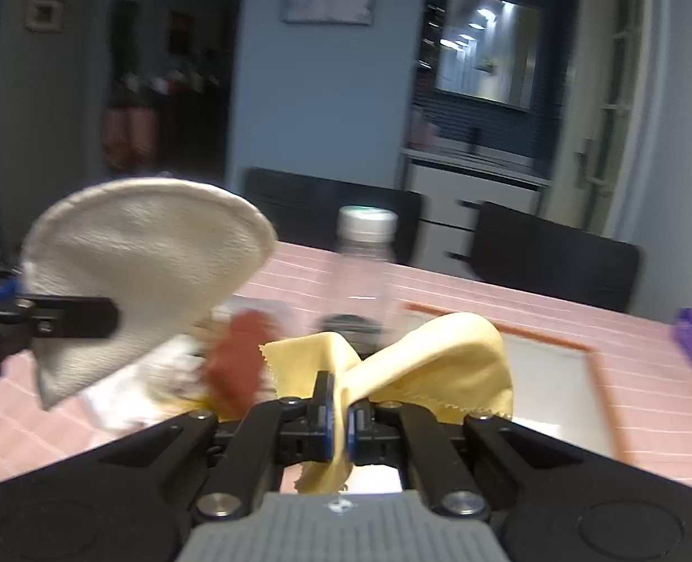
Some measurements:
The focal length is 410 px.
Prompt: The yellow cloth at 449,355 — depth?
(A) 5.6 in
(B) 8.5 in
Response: A

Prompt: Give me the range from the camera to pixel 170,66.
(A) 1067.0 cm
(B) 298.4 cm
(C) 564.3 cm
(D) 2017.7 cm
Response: B

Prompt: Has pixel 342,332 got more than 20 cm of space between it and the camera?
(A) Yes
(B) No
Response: A

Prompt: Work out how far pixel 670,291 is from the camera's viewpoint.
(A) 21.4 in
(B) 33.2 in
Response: B

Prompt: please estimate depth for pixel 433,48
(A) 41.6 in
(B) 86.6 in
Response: B

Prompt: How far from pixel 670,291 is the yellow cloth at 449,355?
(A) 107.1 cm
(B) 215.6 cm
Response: A

